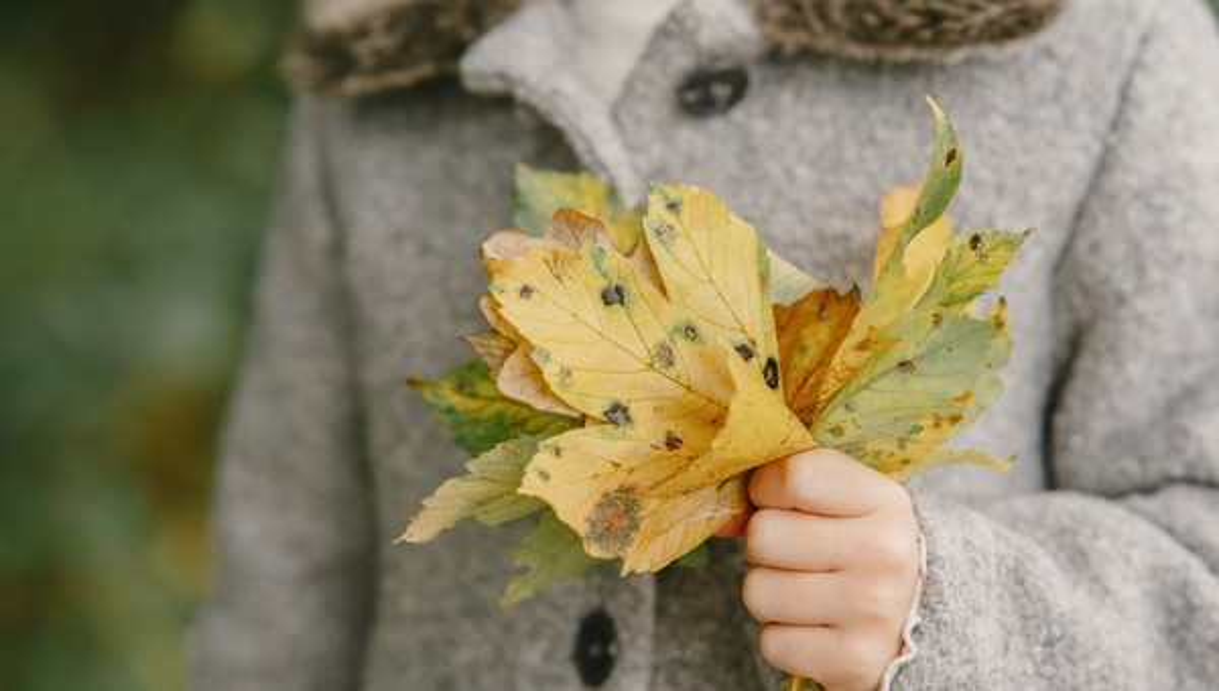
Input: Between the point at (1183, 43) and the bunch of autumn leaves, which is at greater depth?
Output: The point at (1183, 43).
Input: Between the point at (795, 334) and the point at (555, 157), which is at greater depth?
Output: The point at (555, 157).
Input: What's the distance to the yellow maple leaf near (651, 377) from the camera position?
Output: ~52.7 centimeters.
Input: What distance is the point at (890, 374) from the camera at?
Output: ~52.6 centimeters.
